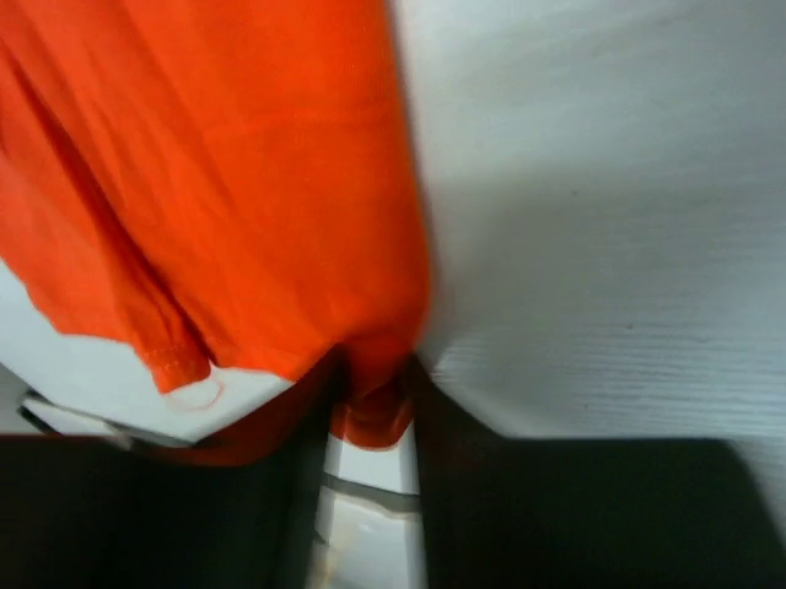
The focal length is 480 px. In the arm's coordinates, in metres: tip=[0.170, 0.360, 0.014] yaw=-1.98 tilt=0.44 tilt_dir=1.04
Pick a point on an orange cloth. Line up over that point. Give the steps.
Orange cloth: pixel (209, 189)
Spot straight below the gripper: (377, 348)
Offset right in the picture: about -0.049 m
Offset up in the picture: about 0.047 m
Picture right, in the arm's axes = (cos(yaw), sin(yaw)) = (cos(-1.98), sin(-1.98)) = (-0.398, -0.917)
Picture up, in the arm's axes = (-sin(yaw), cos(yaw)) = (0.917, -0.398)
Move = offset right * picture right + offset up * picture up = -0.049 * (-0.398, -0.917) + 0.047 * (0.917, -0.398) = (0.063, 0.026) m
Target = tip + move = (0.170, 0.360) + (0.063, 0.026) = (0.233, 0.386) m
Length of the move = sqrt(0.063^2 + 0.026^2) = 0.068 m
Lined up before the move (within 0.02 m)? 0.068 >= 0.02, so no
